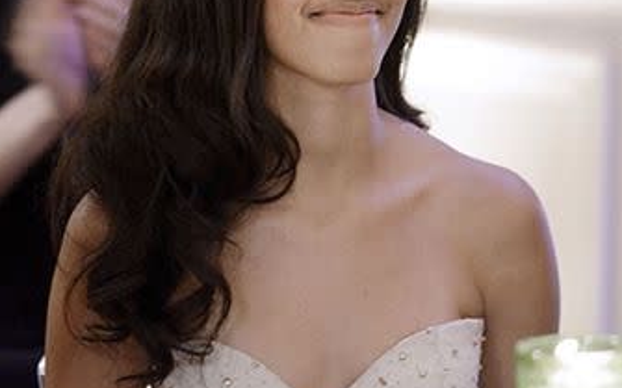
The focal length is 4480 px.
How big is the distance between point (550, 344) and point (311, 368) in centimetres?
93

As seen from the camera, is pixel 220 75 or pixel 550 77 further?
pixel 550 77

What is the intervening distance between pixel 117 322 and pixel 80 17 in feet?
5.33

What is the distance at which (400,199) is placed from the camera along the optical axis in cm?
532

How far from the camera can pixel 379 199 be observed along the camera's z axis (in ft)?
17.4

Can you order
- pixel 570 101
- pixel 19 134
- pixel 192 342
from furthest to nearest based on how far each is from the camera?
pixel 570 101 > pixel 19 134 > pixel 192 342

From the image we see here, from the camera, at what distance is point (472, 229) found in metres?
5.35

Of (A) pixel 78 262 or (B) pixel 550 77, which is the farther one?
(B) pixel 550 77

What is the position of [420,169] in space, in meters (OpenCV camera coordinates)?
(0.13, -0.03, 5.37)

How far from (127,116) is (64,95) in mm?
1443

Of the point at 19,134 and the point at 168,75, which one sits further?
the point at 19,134

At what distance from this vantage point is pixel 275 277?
17.0 ft

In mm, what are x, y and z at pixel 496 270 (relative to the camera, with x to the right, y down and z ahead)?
(221, 91, 5334)

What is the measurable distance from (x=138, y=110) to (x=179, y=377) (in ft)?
1.03

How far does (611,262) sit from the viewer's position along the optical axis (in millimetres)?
8695

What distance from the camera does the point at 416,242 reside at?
5299mm

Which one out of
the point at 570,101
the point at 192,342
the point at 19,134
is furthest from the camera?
the point at 570,101

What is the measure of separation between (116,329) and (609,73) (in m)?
3.64

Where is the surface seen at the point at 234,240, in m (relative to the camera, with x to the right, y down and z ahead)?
(-0.09, 0.05, 5.17)

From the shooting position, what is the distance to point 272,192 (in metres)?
5.21

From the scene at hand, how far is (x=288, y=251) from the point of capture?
5.20 m

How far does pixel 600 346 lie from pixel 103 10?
8.19 ft

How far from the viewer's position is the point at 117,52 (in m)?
5.27
